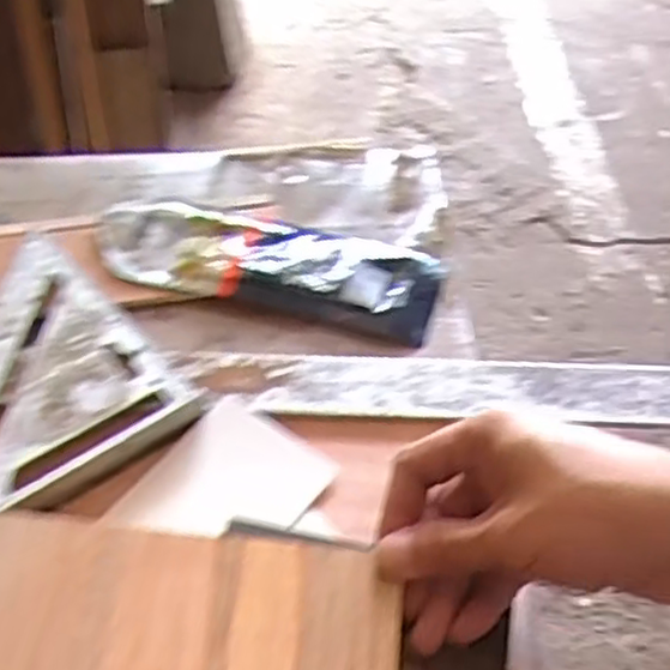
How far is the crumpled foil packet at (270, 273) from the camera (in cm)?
51.5
